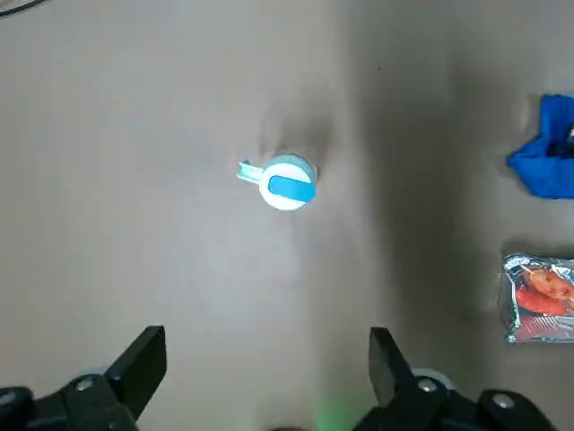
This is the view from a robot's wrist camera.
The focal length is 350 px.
Operator: Is the seasoning bottle @ 286,181 or the spot at pixel 436,98 the nearer one?
Robot: the seasoning bottle @ 286,181
Operator: How much farther off is the spot at pixel 488,179 than the spot at pixel 80,418, in inches? No need to be exact.
Robot: roughly 19 inches
Operator: How long would a straight line from the spot at pixel 28,356 to the seasoning bottle @ 286,181 be, in inches? No need to be exact.
Robot: roughly 27 inches
Operator: How far is the spot at pixel 270,86 located from the spot at pixel 550,368, in inches? No need to be exact.
Robot: roughly 28 inches
Operator: Can you see whether the spot at pixel 270,86 or the spot at pixel 37,355 is farther from the camera?
Robot: the spot at pixel 37,355
Operator: Estimate depth: the spot at pixel 550,368. (in inches) No need to be exact.
Robot: roughly 25 inches
Operator: What's the straight distance from the spot at pixel 488,179 over to the spot at pixel 436,98, in inches? No need to be exact.
Robot: roughly 6 inches
